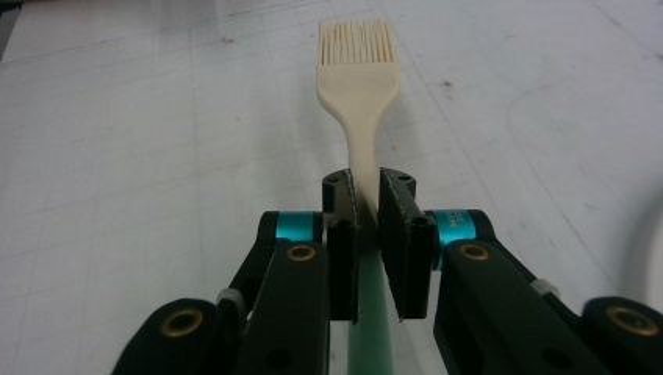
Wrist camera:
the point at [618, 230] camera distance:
0.14 metres
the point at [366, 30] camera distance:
0.13 metres
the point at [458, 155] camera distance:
0.16 metres
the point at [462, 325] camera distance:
0.06 metres
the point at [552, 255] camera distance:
0.13 metres
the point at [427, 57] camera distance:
0.19 metres
